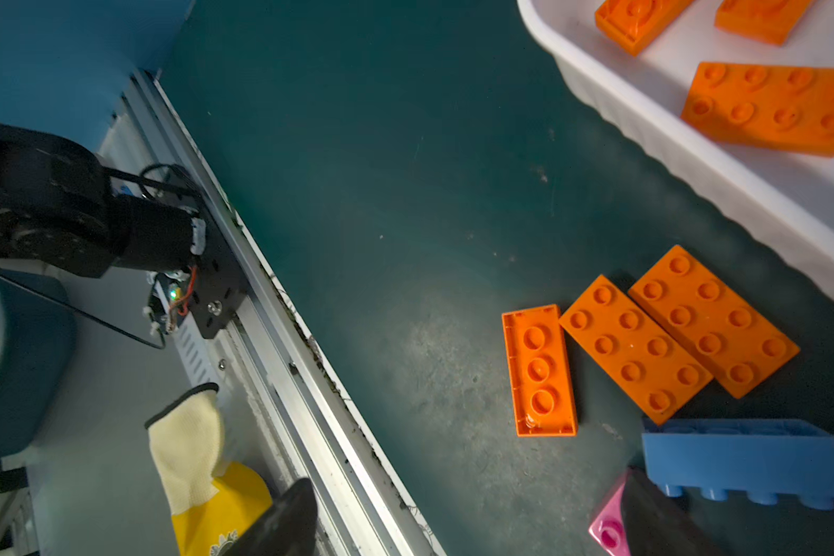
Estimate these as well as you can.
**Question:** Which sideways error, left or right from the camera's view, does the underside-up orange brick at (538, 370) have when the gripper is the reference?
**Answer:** right

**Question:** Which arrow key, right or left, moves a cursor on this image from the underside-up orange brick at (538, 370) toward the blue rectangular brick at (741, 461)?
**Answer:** right

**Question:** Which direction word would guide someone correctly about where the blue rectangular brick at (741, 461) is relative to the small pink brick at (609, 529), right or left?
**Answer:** right

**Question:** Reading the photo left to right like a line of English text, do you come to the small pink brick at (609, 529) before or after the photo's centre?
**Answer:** after

